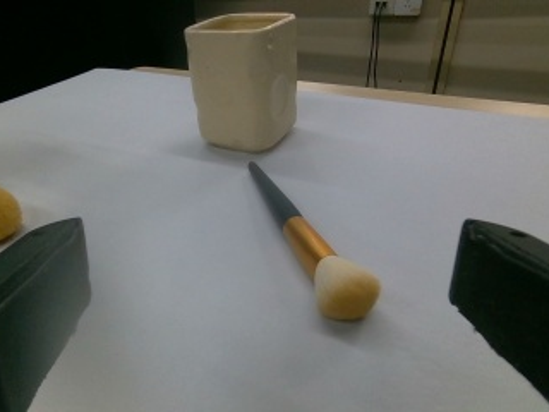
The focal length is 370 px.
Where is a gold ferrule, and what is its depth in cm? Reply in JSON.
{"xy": [311, 249], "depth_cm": 21.4}
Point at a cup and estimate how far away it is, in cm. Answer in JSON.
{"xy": [241, 45], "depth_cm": 29.2}
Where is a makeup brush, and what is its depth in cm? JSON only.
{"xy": [347, 287], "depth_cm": 17.8}
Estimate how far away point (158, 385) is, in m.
0.172
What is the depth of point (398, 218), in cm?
25.5
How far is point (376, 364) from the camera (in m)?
0.170
